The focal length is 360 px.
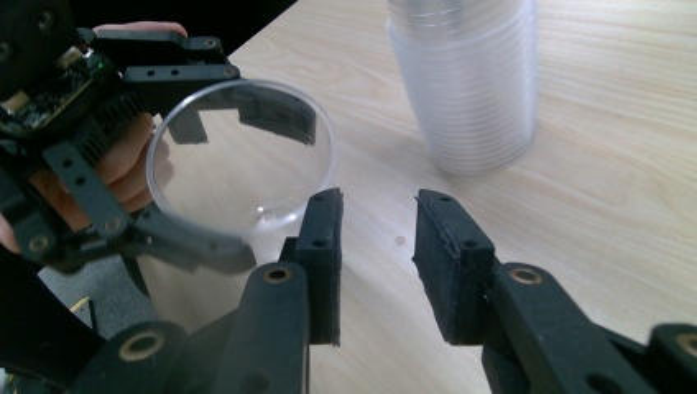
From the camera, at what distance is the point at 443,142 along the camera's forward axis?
212 millimetres

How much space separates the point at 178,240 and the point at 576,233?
18.2cm

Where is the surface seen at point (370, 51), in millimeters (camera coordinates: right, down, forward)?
(23, -146, 358)

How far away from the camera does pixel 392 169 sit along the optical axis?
0.827ft

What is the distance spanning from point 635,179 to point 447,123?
3.89 inches

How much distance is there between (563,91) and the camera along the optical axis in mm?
234

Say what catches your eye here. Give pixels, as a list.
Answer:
- cup [237,155]

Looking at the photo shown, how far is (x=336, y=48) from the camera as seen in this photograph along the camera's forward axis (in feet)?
1.279

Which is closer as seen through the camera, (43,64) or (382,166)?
(43,64)

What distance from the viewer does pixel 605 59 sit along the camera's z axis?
0.236 meters

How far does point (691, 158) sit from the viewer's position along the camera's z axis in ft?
0.583

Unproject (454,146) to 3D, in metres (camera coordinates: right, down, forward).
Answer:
(0.063, -0.029, 0.211)

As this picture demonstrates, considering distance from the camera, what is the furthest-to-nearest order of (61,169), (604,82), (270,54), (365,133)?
(270,54) → (365,133) → (604,82) → (61,169)

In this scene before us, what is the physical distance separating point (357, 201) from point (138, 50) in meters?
0.151

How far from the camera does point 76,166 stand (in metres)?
0.131

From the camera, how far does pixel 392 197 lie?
23.7 cm

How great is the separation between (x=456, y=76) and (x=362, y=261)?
0.116 meters

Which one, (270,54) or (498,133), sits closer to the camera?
(498,133)
